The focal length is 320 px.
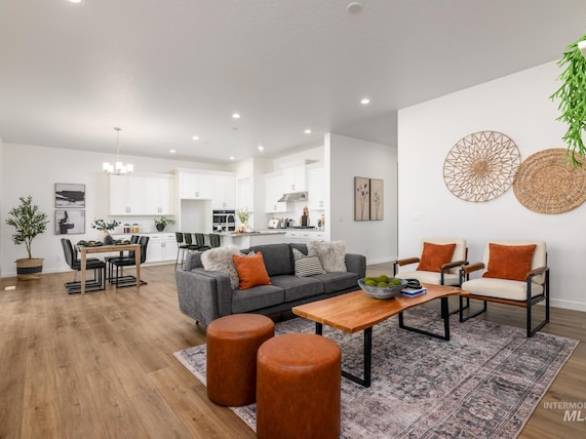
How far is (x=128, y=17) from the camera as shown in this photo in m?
2.90

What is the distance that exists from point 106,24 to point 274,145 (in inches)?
199

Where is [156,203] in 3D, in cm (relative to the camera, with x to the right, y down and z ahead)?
(-374, -44, 877)

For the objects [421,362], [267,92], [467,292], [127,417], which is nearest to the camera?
[127,417]

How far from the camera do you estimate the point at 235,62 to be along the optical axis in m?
3.77

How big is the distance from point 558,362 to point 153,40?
467cm

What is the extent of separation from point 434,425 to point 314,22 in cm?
332

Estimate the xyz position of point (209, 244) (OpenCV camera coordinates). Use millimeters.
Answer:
(-1899, 573, 7322)

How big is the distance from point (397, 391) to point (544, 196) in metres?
3.36

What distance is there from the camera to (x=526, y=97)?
4172 millimetres

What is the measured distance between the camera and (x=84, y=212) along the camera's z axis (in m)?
7.83

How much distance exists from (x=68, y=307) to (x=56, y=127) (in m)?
3.59

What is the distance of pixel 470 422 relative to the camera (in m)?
1.89

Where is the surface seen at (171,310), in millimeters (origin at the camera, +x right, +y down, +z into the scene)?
(-1589, 1190, 4204)

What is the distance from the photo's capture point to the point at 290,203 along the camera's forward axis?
28.7 ft

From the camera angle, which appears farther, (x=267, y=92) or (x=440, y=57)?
(x=267, y=92)

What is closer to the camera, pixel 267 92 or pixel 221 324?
pixel 221 324

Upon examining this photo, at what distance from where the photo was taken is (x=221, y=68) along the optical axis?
390 centimetres

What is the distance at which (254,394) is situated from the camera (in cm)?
209

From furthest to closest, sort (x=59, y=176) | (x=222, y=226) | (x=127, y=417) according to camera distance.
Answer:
(x=222, y=226) → (x=59, y=176) → (x=127, y=417)

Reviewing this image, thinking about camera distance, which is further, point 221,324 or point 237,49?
point 237,49

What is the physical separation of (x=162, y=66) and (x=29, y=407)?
3502 mm

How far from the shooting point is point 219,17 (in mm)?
2953
